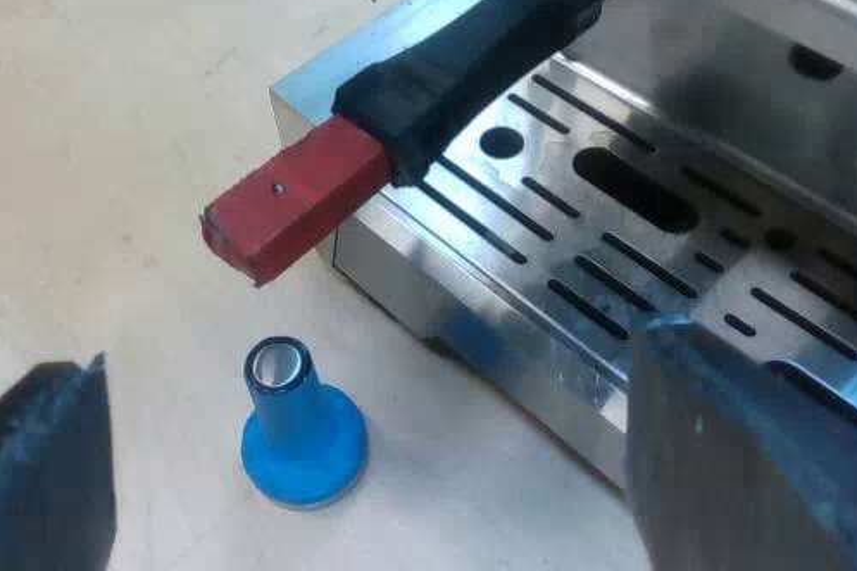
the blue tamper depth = 39.1 centimeters.
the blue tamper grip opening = 4.9 centimeters.
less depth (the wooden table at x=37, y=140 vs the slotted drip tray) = The slotted drip tray.
